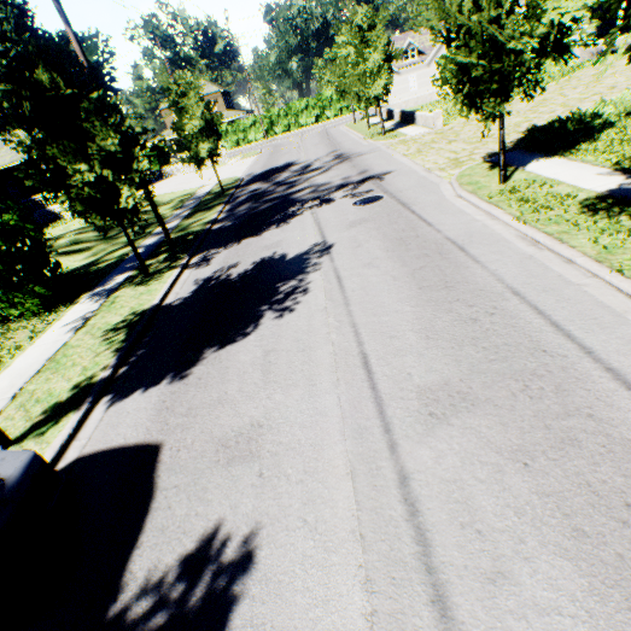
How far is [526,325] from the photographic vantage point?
5625 mm

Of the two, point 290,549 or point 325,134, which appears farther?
point 325,134

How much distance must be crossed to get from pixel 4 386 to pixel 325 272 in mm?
7438

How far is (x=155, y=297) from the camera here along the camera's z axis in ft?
34.7

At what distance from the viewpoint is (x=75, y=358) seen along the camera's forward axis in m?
8.52

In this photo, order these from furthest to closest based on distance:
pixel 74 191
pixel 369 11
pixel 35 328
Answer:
pixel 369 11, pixel 35 328, pixel 74 191

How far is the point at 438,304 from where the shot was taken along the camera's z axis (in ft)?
22.0

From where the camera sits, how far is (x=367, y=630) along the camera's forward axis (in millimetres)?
2982

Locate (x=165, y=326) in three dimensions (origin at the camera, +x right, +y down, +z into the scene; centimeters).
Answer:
(-349, 26, 902)

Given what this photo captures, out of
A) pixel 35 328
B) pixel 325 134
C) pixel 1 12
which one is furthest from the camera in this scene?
pixel 1 12

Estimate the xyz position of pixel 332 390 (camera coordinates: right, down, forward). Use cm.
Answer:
(24, 107, 551)

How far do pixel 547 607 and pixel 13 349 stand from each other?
40.5 ft

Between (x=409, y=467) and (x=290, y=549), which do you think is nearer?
(x=290, y=549)

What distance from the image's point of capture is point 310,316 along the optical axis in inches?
297

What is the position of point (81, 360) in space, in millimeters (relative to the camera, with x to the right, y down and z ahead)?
(-5083, 973, 8387)

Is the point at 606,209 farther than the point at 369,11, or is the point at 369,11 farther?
the point at 369,11

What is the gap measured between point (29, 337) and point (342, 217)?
971 cm

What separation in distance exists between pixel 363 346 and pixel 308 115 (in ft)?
178

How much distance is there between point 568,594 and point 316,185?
57.6ft

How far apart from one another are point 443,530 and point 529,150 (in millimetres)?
13904

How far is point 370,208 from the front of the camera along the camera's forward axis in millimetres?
12705

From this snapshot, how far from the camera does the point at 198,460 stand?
198 inches

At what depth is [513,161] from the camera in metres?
12.7
